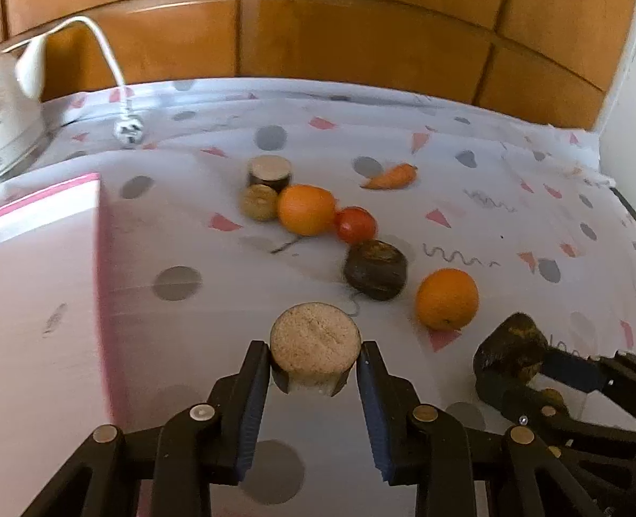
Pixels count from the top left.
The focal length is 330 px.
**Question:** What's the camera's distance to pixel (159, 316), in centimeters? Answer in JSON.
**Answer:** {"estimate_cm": 17.1}

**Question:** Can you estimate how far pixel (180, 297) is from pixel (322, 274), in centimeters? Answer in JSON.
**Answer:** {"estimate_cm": 9.1}

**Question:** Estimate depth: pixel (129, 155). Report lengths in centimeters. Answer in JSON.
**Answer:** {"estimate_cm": 26.0}

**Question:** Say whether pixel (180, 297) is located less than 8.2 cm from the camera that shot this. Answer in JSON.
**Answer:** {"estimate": false}

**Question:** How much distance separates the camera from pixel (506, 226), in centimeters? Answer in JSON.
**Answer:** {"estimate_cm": 29.0}

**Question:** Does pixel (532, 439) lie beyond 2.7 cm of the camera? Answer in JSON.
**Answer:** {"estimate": true}

